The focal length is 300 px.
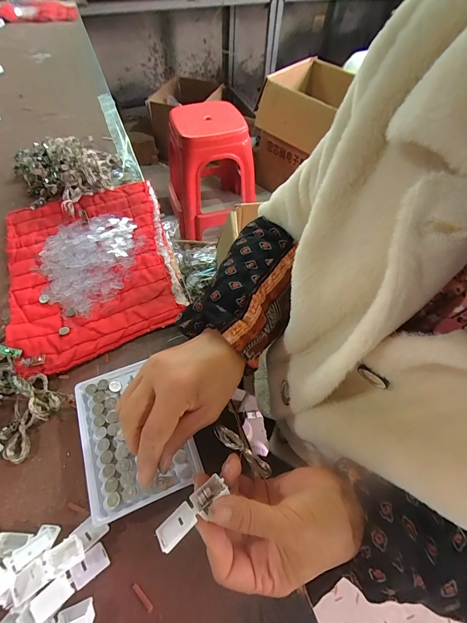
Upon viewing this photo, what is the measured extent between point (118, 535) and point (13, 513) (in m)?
0.100

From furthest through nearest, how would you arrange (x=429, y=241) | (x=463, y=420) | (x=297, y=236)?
(x=297, y=236) → (x=463, y=420) → (x=429, y=241)

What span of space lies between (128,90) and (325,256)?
240.9 cm

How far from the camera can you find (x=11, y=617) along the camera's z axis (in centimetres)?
22.8

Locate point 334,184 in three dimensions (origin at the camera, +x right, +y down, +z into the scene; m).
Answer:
(0.076, -0.096, 0.223)

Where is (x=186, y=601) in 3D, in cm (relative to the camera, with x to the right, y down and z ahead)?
(-3.9, 23.7, 24.2)

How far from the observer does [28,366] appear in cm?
33.4

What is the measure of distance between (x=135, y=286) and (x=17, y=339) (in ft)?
0.489

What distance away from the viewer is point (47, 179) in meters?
0.491

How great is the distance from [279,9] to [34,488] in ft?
6.764

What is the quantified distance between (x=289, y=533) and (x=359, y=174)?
0.257 m

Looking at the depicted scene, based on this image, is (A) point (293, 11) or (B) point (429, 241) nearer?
(B) point (429, 241)

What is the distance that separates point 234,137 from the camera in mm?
1143

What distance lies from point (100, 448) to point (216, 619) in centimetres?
16.6

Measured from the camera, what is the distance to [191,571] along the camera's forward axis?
253mm

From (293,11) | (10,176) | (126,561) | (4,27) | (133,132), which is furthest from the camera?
(293,11)

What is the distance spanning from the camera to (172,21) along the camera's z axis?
1742mm

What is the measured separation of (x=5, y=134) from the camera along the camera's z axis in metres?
0.640

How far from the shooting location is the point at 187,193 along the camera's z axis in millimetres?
1297

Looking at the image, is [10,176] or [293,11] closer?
[10,176]

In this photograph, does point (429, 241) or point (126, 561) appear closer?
point (429, 241)

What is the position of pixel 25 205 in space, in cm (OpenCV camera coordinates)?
(-34.3, -17.6, 48.9)

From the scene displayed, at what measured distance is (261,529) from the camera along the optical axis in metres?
0.205
